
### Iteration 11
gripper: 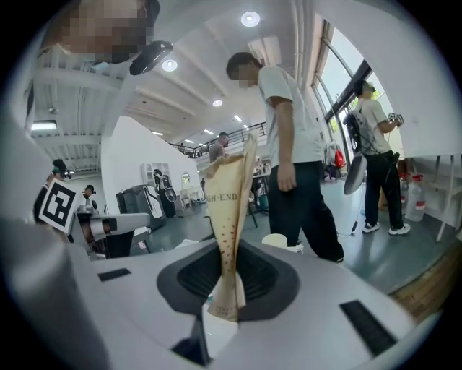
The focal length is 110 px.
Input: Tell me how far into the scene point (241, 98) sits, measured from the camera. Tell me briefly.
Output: Depth: 5.81 metres.
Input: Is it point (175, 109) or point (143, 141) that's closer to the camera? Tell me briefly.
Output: Looks like point (143, 141).

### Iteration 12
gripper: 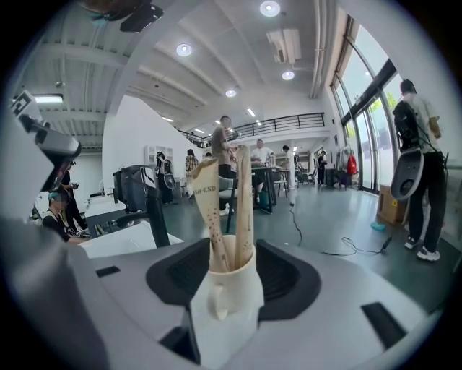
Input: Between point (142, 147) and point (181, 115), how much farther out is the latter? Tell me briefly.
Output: Estimated 4.06 metres.
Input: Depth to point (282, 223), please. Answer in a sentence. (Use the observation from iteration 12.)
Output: That's 1.35 metres.
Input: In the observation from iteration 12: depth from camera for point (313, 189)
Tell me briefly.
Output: Looks like 3.45 metres.
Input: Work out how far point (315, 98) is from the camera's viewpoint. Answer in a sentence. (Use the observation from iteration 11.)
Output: That's 3.44 metres.
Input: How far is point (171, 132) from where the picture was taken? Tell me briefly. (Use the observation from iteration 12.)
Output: 3.76 metres, roughly.
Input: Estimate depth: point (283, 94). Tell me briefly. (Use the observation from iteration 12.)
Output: 4.82 metres, roughly.
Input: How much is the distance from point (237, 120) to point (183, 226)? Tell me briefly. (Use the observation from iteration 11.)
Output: Roughly 7.84 metres in a straight line.
